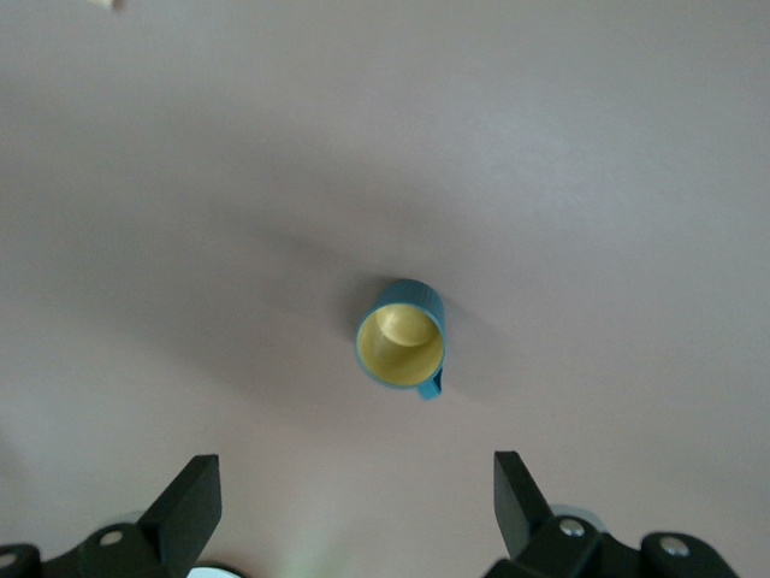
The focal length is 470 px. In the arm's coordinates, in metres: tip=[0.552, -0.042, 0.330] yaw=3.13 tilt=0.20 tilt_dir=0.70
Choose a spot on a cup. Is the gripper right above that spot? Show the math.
Cup: pixel (402, 331)
Spot straight below the gripper: (422, 270)
Offset right in the image ~ -0.021 m
Offset up in the image ~ -0.066 m
Image right, in the arm's axes = (cos(yaw), sin(yaw)) = (cos(3.13), sin(3.13)) = (-1.000, 0.012)
Image up, in the arm's axes = (-sin(yaw), cos(yaw)) = (-0.012, -1.000)
Move = offset right * image right + offset up * image up = -0.021 * (-1.000, 0.012) + (-0.066) * (-0.012, -1.000) = (0.022, 0.066) m
Goal = tip + move = (0.552, -0.042) + (0.022, 0.066) = (0.574, 0.024) m
Distance to move = sqrt(0.022**2 + 0.066**2) = 0.070 m
Lined up (within 0.02 m)? 0.070 >= 0.02, so no
